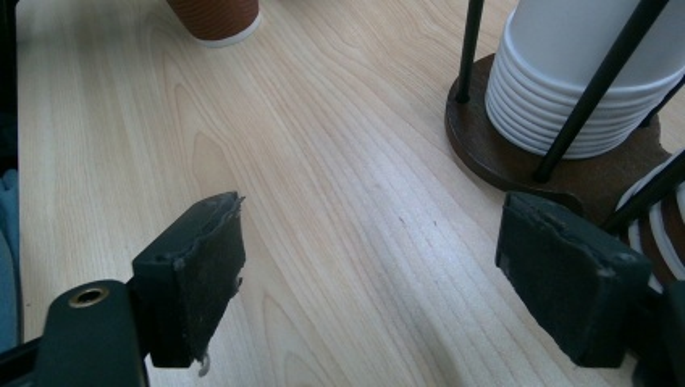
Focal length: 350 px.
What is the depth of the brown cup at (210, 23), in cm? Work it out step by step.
True size ≈ 5.8 cm
Endpoints: (183, 23), (257, 23)
Size in the image = 257 - 183 = 74 px
Distance from the camera = focal length * true size / size in the image = 350 * 5.8 / 74 = 27.4 cm
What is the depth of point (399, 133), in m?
0.22
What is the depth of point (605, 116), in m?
0.15
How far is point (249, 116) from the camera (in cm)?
24.2
